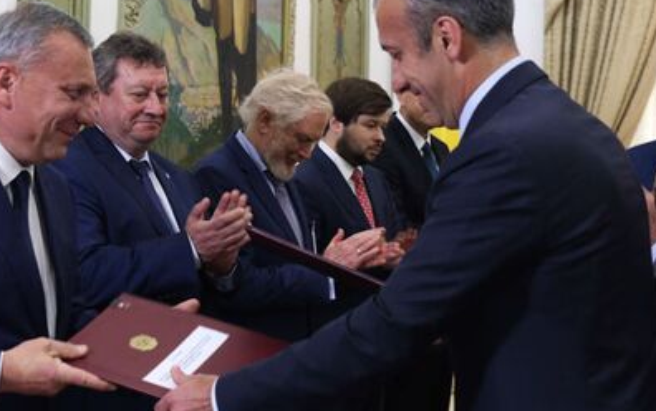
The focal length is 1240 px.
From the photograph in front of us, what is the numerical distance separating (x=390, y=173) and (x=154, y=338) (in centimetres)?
325

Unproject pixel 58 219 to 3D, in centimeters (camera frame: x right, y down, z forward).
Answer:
(-66, 3, 301)

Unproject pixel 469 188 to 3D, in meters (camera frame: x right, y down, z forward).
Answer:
(0.28, -0.03, 2.49)

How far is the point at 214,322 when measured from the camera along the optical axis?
3.10 m

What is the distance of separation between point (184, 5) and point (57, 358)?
4.36 meters

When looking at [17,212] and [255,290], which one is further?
[255,290]

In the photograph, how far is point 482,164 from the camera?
2484 mm

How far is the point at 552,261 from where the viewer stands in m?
2.48

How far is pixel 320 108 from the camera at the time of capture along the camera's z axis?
500 centimetres

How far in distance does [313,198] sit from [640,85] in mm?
5511

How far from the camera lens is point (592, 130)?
2.57 m

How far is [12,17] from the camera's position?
2.97 meters

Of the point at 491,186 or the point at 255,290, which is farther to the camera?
the point at 255,290

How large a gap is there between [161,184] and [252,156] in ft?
2.14

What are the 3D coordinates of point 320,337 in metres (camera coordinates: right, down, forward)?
(-0.02, 0.29, 2.71)

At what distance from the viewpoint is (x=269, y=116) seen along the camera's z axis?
493 cm

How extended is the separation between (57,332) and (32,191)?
35cm

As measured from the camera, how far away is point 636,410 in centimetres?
251

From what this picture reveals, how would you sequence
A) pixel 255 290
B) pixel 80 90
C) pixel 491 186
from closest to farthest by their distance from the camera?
pixel 491 186 → pixel 80 90 → pixel 255 290

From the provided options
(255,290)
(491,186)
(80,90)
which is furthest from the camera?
(255,290)

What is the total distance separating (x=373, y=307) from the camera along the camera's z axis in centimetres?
264

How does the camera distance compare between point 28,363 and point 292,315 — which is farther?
point 292,315

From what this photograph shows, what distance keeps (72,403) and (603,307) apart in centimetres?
172
